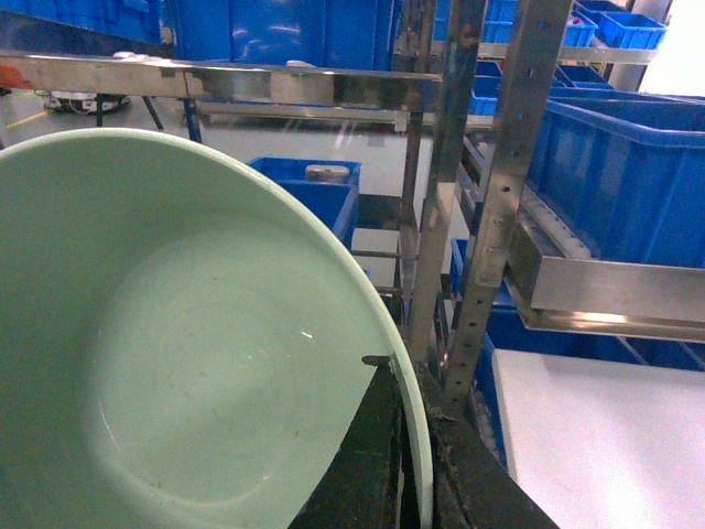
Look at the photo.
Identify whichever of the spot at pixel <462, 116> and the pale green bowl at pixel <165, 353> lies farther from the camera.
the spot at pixel <462, 116>
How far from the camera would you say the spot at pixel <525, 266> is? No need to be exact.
approx. 24 in
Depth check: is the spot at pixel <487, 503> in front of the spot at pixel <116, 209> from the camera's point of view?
yes
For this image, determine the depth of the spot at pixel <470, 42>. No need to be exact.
approx. 19 in
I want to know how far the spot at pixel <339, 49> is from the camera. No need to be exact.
approx. 33 in
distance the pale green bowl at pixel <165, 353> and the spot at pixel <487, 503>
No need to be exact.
approx. 4 in
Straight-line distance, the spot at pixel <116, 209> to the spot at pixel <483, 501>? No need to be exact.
approx. 4 in
